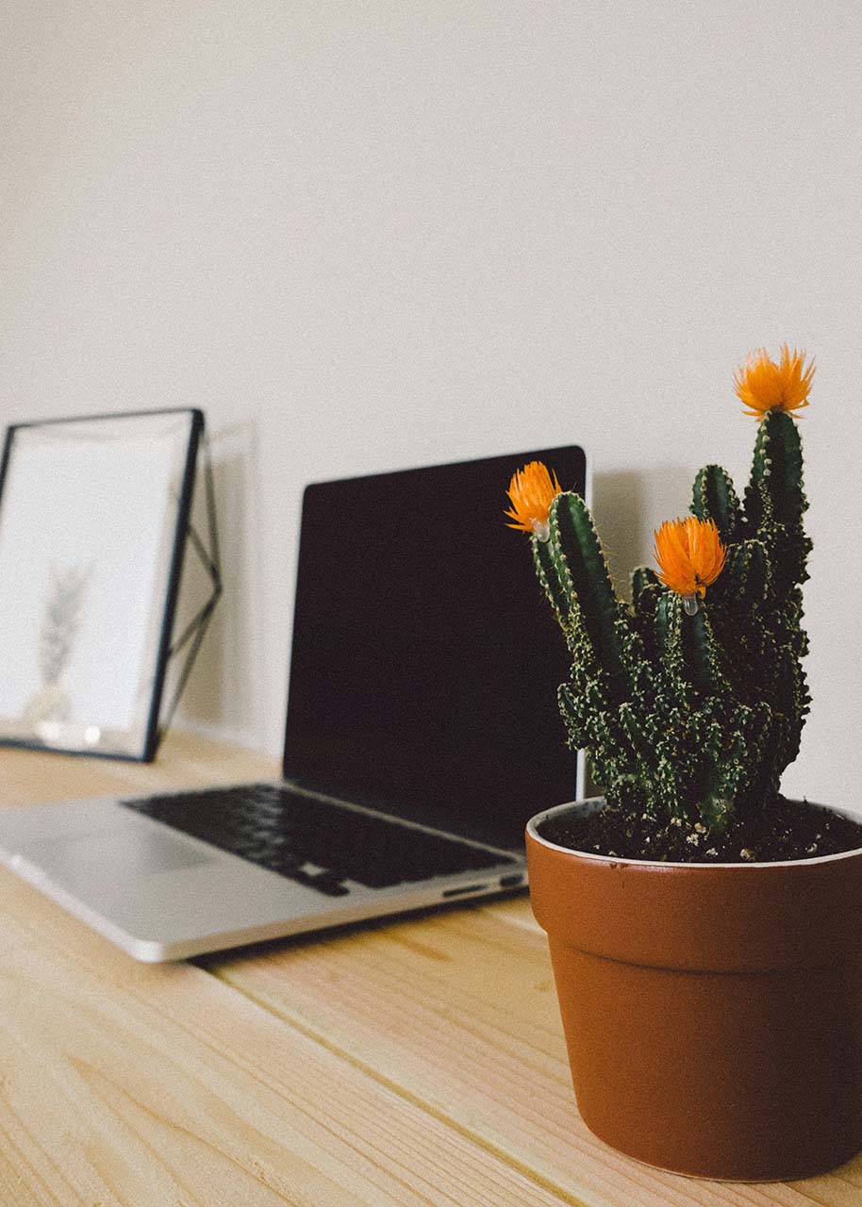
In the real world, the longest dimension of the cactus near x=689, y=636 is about 16.1 cm.
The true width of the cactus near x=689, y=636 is 8.7 cm.
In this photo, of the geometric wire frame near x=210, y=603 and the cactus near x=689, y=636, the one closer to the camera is the cactus.
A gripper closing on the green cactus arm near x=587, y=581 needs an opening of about 1.7 cm.
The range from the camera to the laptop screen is 82.7 cm.
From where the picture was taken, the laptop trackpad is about 75.3 cm away.
